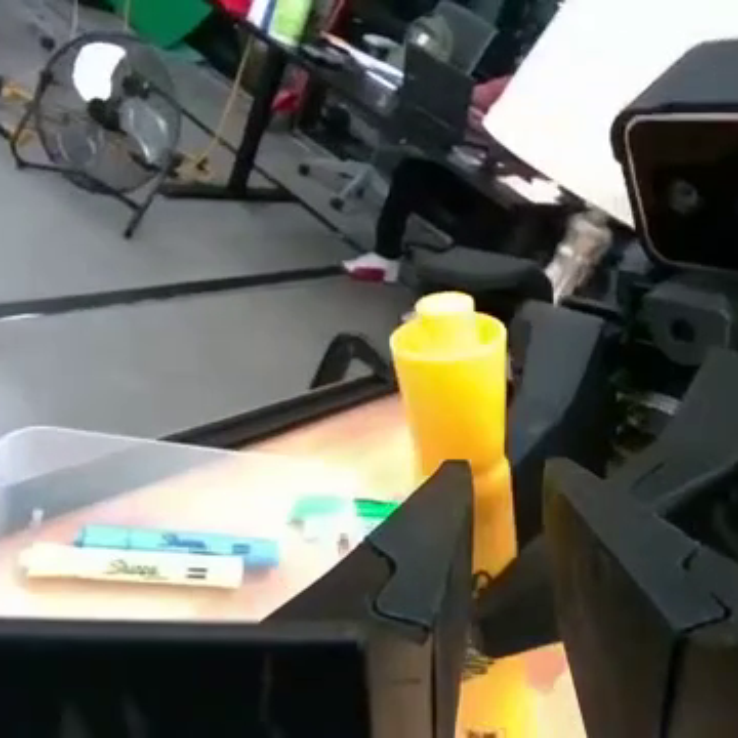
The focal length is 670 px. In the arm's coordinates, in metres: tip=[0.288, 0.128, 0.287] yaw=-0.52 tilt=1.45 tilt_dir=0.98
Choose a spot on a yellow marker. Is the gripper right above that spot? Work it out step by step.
Yellow marker: at (452, 345)
Spot straight below the gripper: (489, 491)
Offset right in the picture ≈ -0.017 m
Offset up in the picture ≈ 0.004 m
Picture right, in the arm's axes = (cos(yaw), sin(yaw)) = (cos(-0.52), sin(-0.52)) = (0.868, -0.497)
Picture up, in the arm's axes = (-sin(yaw), cos(yaw)) = (0.497, 0.868)
Move = offset right · picture right + offset up · picture up = -0.017 · (0.868, -0.497) + 0.004 · (0.497, 0.868) = (-0.013, 0.012) m
New position = tip + move = (0.288, 0.128) + (-0.013, 0.012) = (0.275, 0.140) m
Distance to move = √((-0.013)² + 0.012²) = 0.018 m
Lined up (within 0.02 m)? 0.018 < 0.02, so yes
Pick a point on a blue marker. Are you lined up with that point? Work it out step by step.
Blue marker: at (101, 536)
Spot straight below the gripper: (489, 491)
Offset right in the picture ≈ -0.088 m
Offset up in the picture ≈ 0.215 m, after correcting for the viewing angle (in raw pixels, the point is below the landing spot)
Picture right, in the arm's axes = (cos(yaw), sin(yaw)) = (cos(-0.52), sin(-0.52)) = (0.868, -0.497)
Picture up, in the arm's axes = (-sin(yaw), cos(yaw)) = (0.497, 0.868)
Move = offset right · picture right + offset up · picture up = -0.088 · (0.868, -0.497) + 0.215 · (0.497, 0.868) = (0.030, 0.230) m
New position = tip + move = (0.288, 0.128) + (0.030, 0.230) = (0.318, 0.358) m
Distance to move = √(0.030² + 0.230²) = 0.232 m
Lined up (within 0.02 m)? 0.232 ≥ 0.02, so no
